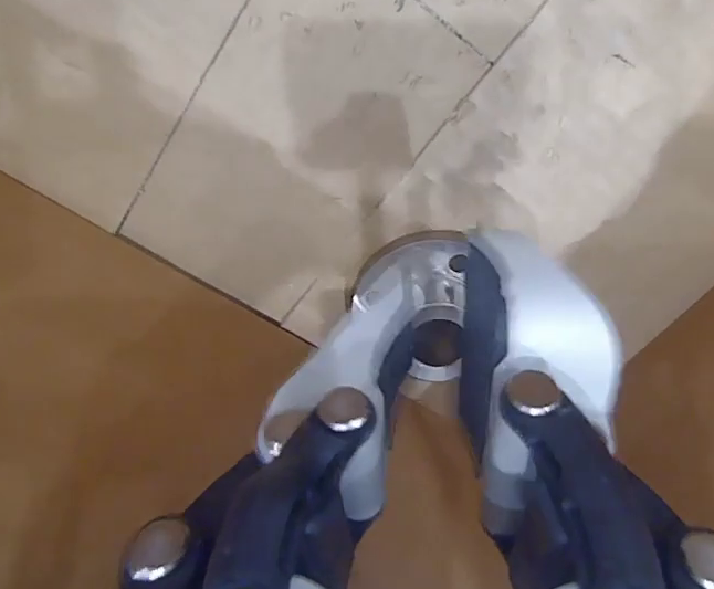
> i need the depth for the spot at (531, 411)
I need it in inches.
about 3.2 in
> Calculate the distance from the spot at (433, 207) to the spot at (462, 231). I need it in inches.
about 0.5 in
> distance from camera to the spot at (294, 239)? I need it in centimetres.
about 17.6 cm
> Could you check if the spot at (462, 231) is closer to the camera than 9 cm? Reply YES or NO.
NO
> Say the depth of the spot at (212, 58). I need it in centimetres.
about 14.9 cm
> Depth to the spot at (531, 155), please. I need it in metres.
about 0.154 m
